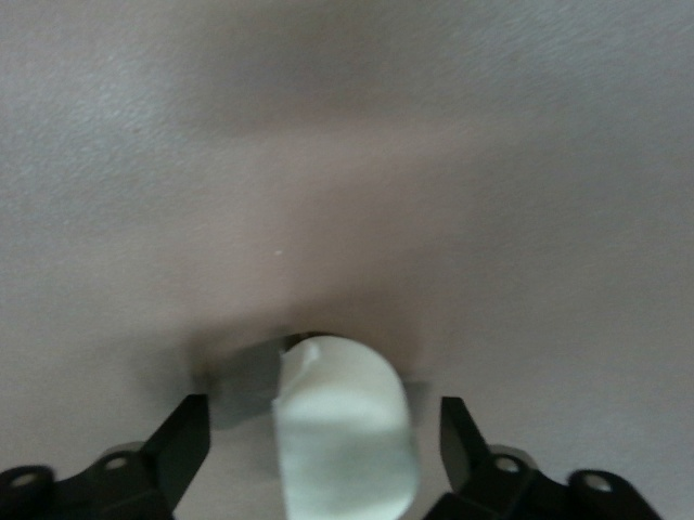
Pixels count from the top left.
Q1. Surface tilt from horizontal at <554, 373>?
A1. approx. 0°

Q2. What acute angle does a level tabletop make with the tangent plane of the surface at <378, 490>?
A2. approx. 6°

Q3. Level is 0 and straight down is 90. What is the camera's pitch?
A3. approx. 68°

